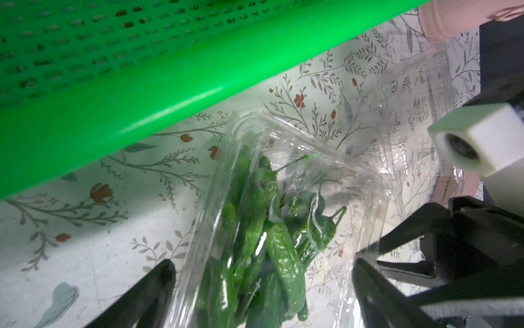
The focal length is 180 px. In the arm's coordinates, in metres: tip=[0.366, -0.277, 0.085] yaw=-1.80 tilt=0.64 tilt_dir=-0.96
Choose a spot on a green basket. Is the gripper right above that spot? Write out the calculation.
Green basket: pixel (77, 73)
Where the gripper would land: (239, 242)
Error right in the picture ≈ -0.090 m
Error up in the picture ≈ 0.101 m
Picture right, in the arm's axes = (cos(yaw), sin(yaw)) = (cos(-1.80), sin(-1.80)) = (-0.227, -0.974)
Picture up, in the arm's axes = (-sin(yaw), cos(yaw)) = (0.974, -0.227)
Move = error right × picture right + error up × picture up = -0.090 × (-0.227, -0.974) + 0.101 × (0.974, -0.227) = (0.119, 0.065) m
New position = tip + move = (0.366, -0.277) + (0.119, 0.065) = (0.485, -0.212) m
Distance to move = √(0.119² + 0.065²) = 0.136 m
Lined up (within 0.02 m)? 0.136 ≥ 0.02, so no
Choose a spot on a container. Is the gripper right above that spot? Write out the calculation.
Container: pixel (313, 171)
Where the gripper would land: (239, 242)
Error right in the picture ≈ 0.094 m
Error up in the picture ≈ 0.041 m
Picture right, in the arm's axes = (cos(yaw), sin(yaw)) = (cos(-1.80), sin(-1.80)) = (-0.227, -0.974)
Picture up, in the arm's axes = (-sin(yaw), cos(yaw)) = (0.974, -0.227)
Move = error right × picture right + error up × picture up = 0.094 × (-0.227, -0.974) + 0.041 × (0.974, -0.227) = (0.019, -0.101) m
New position = tip + move = (0.366, -0.277) + (0.019, -0.101) = (0.385, -0.378) m
Distance to move = √(0.019² + (-0.101)²) = 0.103 m
Lined up (within 0.02 m)? 0.103 ≥ 0.02, so no
